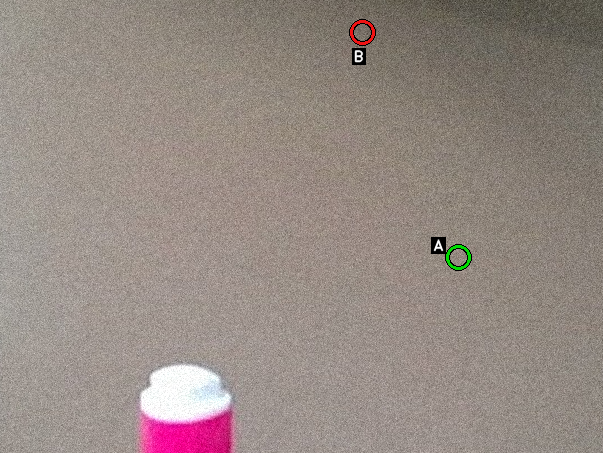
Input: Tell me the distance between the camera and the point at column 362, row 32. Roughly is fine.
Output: 509 millimeters.
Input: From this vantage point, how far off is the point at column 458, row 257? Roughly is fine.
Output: 397 millimeters.
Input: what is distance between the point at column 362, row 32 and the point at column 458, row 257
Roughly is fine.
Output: 171 millimeters.
